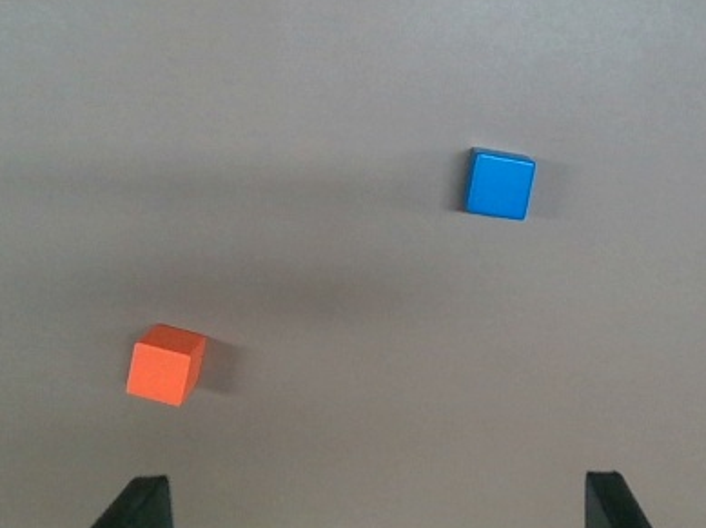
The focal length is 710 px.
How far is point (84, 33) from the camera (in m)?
0.595
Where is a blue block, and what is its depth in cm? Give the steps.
Position in the image: (500, 185)
Edge pixels: (495, 216), (504, 153)
Apparent size = √((504 - 495)² + (216 - 153)²) = 64 px
Physical size ≈ 5.2 cm
Depth = focal length × physical size / apparent size = 710 × 5.2 / 64 = 57.7 cm
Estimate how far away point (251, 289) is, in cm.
64.4
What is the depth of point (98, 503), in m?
0.691
